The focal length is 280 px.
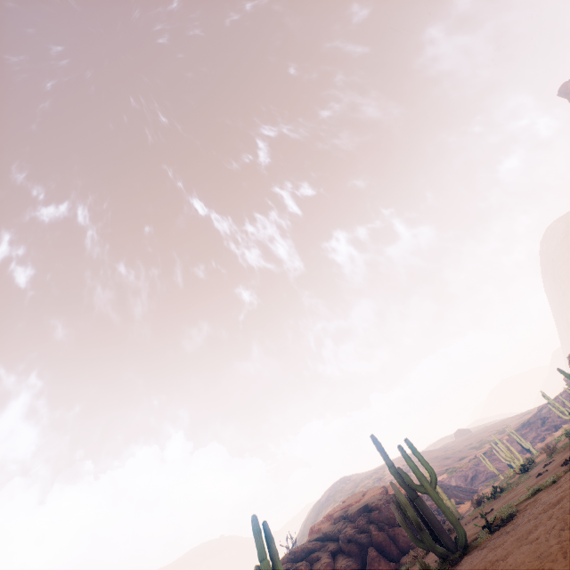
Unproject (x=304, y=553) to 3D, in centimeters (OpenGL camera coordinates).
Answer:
(128, -1790, -1900)

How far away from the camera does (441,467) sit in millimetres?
62500

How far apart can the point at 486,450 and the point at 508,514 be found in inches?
2655

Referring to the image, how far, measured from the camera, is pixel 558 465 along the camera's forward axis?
452 inches

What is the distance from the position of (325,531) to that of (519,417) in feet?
268

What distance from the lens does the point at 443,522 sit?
19.0 meters

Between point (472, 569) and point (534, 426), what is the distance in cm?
6986

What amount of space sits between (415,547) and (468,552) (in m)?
10.7

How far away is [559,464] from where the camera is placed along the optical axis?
11523mm

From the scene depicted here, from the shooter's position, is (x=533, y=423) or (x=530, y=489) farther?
(x=533, y=423)

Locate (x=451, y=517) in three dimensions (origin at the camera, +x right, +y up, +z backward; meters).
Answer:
(5.12, -7.11, -8.73)

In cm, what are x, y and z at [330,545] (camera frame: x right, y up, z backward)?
(303, -1720, -1881)

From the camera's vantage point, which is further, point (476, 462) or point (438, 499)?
point (476, 462)

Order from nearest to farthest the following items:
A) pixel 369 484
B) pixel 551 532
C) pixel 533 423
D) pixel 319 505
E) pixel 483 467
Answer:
pixel 551 532 → pixel 483 467 → pixel 533 423 → pixel 369 484 → pixel 319 505

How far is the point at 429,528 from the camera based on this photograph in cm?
927

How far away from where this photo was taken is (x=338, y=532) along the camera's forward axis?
19.3 m

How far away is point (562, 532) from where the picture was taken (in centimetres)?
434

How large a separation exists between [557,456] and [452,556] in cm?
1172

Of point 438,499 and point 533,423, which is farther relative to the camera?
point 533,423

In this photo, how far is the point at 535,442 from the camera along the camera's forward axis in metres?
52.6

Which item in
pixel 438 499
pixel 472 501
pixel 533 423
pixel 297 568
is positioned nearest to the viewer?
pixel 438 499

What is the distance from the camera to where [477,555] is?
688 centimetres

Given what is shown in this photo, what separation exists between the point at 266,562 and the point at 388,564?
11629mm
